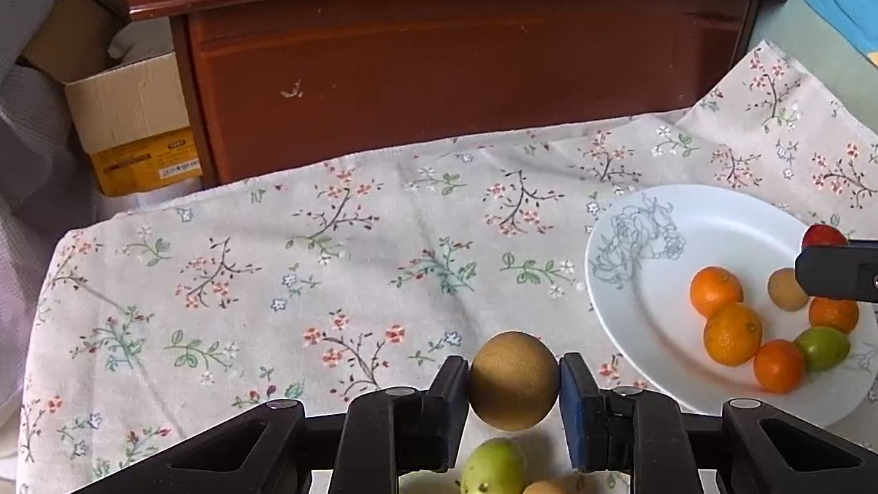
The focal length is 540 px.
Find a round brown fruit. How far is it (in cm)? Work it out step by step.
Position in the image: (515, 379)
Edges: (514, 331), (514, 431)
Size in the image = 431 − 331 = 100 px
Real size ≈ 2.7 cm
Distance = focal length × real size ÷ size in the image = 540 × 2.7 ÷ 100 = 14.6 cm
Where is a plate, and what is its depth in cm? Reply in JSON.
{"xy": [663, 245], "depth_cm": 35.5}
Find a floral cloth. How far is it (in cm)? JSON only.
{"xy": [343, 259], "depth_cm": 31.3}
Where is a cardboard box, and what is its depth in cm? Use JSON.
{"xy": [133, 121], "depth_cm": 38.6}
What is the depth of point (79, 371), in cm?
22.4
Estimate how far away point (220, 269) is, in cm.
29.8
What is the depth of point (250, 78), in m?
0.30
